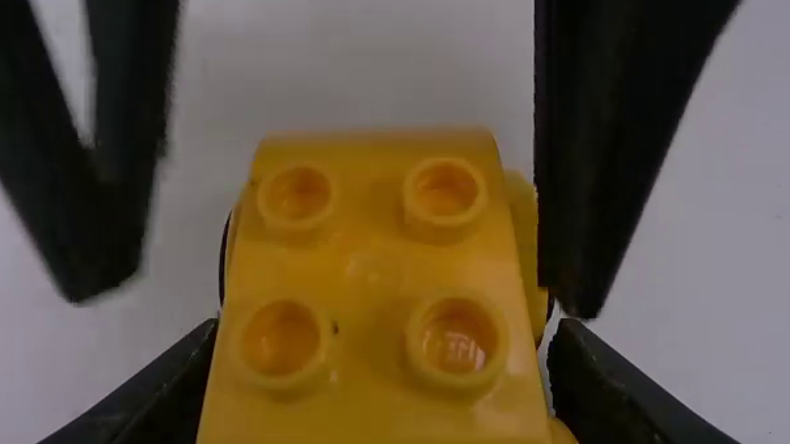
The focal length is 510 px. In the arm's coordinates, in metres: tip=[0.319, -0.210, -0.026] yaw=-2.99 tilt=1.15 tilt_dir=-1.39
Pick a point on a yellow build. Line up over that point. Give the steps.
Yellow build: pixel (368, 278)
Going straight down, the gripper lands at: (384, 351)
Error right in the image ≈ 0.001 m
Error up in the image ≈ -0.007 m (measured parallel to the ground, though from here the point appears above the landing spot)
Image right, in the arm's axes = (cos(yaw), sin(yaw)) = (cos(-2.99), sin(-2.99)) = (-0.989, -0.151)
Image up, in the arm's axes = (-sin(yaw), cos(yaw)) = (0.151, -0.989)
Move = error right × image right + error up × image up = 0.001 × (-0.989, -0.151) + (-0.007) × (0.151, -0.989) = (-0.002, 0.007) m
Goal = tip + move = (0.319, -0.210) + (-0.002, 0.007) = (0.317, -0.203) m
Length of the move = √((-0.002)² + 0.007²) = 0.007 m
Lined up before the move (within 0.02 m)? 0.007 < 0.02, so yes
